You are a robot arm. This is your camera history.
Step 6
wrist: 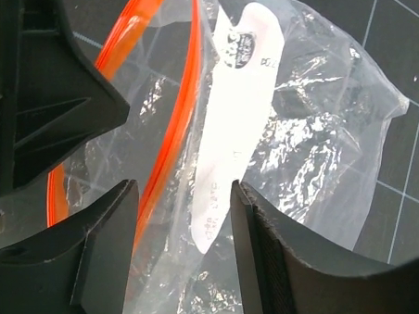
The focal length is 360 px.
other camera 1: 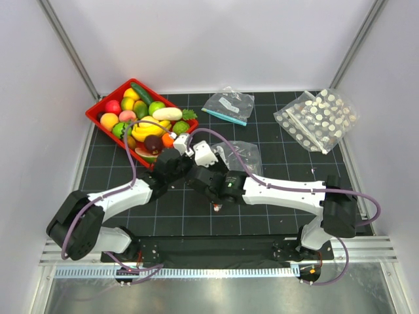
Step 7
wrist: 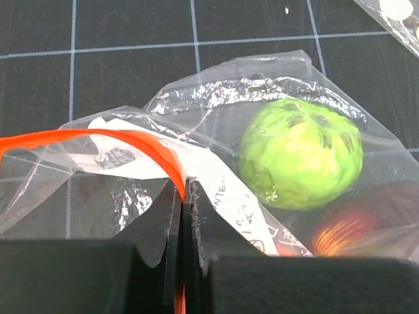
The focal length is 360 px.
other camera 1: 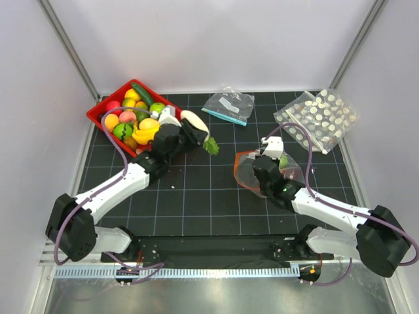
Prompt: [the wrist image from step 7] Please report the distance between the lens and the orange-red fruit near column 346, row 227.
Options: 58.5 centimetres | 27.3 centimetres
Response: 27.3 centimetres

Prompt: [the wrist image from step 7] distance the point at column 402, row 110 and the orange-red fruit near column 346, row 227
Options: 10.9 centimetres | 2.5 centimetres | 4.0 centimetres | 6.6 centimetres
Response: 10.9 centimetres

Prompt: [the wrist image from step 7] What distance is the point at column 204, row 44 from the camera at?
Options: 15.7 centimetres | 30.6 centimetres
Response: 30.6 centimetres

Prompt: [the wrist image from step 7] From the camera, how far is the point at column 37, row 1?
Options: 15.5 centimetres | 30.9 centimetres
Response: 30.9 centimetres

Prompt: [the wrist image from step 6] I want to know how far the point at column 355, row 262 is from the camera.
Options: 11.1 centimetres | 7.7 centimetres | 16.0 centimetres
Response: 7.7 centimetres

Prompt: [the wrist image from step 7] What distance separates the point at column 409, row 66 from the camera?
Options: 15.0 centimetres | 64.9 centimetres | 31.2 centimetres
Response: 31.2 centimetres

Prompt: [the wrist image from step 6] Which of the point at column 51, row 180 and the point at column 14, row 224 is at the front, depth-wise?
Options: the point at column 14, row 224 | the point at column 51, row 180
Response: the point at column 51, row 180

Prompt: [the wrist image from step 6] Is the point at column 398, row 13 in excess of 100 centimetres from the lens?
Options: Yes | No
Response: No

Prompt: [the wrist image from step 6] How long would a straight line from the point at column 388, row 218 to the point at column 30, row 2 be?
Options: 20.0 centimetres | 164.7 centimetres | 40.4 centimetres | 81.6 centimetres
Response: 40.4 centimetres

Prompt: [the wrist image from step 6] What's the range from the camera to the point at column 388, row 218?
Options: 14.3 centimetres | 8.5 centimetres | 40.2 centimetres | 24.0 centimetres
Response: 40.2 centimetres

